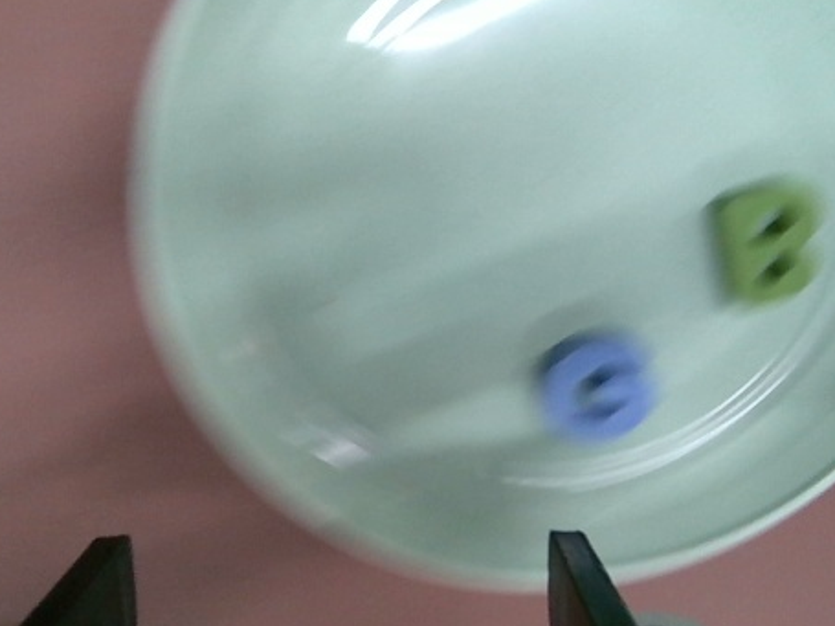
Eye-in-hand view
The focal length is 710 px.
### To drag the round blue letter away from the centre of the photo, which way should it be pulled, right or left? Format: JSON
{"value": "right"}

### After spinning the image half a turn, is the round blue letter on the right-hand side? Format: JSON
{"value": "no"}

